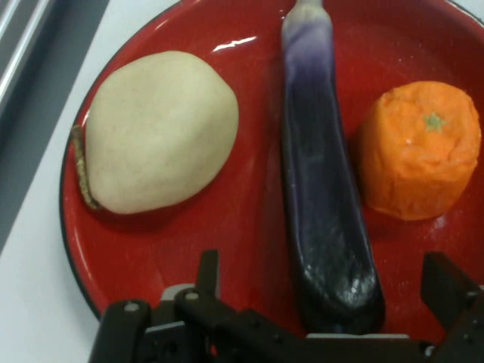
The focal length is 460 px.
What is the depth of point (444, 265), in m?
0.16
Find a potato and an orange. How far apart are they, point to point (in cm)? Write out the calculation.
Potato: at (155, 132), depth ≈ 21.2 cm
Orange: at (417, 150), depth ≈ 19.7 cm
Gap in the image plane ≈ 11.6 cm
Depth gap = 21.2 − 19.7 = 1.5 cm
Total distance = √(gap in the image plane² + depth gap²) = √(11.6² + 1.5²) = 11.7 cm
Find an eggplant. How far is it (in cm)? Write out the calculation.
Position in the image: (324, 205)
Edge pixels: (282, 176), (350, 163)
Size in pixels = √((350 − 282)² + (176 − 163)²) = 69 px
Physical size ≈ 3.3 cm
Distance = focal length × physical size / size in pixels = 460 × 3.3 / 69 = 22.0 cm
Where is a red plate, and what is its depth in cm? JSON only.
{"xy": [257, 205], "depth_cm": 25.7}
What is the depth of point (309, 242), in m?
0.21
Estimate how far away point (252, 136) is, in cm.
27.3
